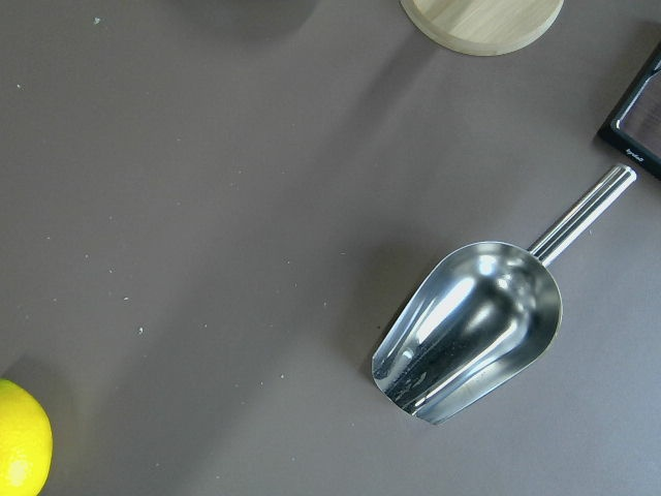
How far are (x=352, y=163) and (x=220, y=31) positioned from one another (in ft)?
0.515

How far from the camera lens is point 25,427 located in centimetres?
31.9

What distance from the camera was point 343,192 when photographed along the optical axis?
0.385 meters

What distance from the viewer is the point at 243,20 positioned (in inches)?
15.74

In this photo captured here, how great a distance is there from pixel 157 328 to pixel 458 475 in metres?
0.254

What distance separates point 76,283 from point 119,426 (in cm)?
11.2

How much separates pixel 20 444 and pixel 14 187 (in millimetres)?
192

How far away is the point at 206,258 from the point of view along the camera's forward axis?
37.3 cm

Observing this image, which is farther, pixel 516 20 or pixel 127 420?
pixel 516 20

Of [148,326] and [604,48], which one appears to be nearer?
[148,326]

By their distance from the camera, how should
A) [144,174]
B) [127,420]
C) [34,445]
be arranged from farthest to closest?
[144,174] → [127,420] → [34,445]

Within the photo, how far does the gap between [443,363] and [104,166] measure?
30.3 cm

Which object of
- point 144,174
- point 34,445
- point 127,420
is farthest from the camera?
point 144,174

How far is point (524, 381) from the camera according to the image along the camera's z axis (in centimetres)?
37.2

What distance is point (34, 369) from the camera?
357mm

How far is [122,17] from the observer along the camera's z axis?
1.296 feet

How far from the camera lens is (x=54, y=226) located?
1.216 feet

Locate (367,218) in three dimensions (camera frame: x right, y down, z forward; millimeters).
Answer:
(28, -22, 383)

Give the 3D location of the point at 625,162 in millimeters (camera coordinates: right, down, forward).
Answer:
(246, -70, 400)

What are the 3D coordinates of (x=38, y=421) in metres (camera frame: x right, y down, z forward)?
(-0.203, 0.121, 0.330)

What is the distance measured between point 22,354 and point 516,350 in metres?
0.367

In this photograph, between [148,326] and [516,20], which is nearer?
[148,326]

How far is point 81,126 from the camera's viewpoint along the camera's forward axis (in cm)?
38.2
